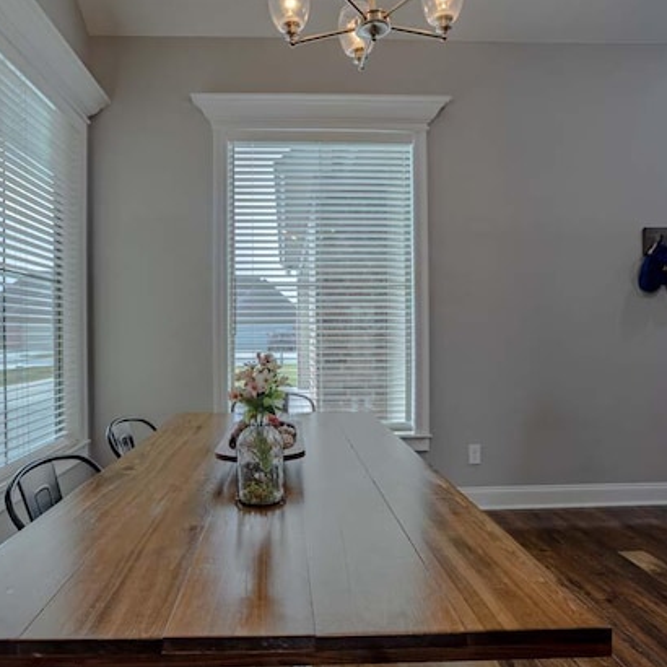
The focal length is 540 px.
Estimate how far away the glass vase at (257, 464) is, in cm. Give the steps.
Edges: (258, 421), (260, 507)
Actual size ≈ 20.5 cm
Size in pixels = √((260 − 258)² + (507 − 421)²) = 86 px
Distance from the camera = focal length × actual size / size in pixels = 540 × 20.5 / 86 = 128.7 cm
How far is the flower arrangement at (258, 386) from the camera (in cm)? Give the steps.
Edges: (257, 353), (257, 418)
Actual size ≈ 16.1 cm
Size in pixels = 418 − 353 = 65 px
Distance from the camera = focal length × actual size / size in pixels = 540 × 16.1 / 65 = 133.8 cm
